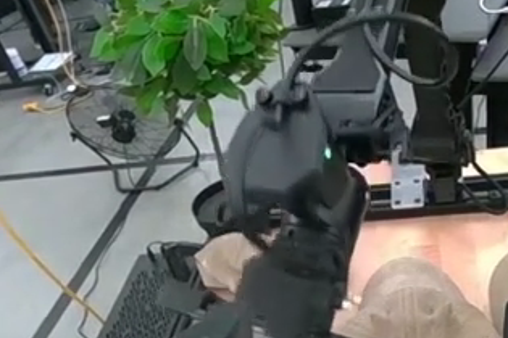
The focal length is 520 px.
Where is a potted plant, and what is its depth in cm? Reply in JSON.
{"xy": [187, 37], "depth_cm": 54.1}
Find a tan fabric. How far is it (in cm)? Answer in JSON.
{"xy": [228, 251], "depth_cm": 70.0}
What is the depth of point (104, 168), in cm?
315.5
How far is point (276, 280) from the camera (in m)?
0.354
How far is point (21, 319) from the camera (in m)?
2.195
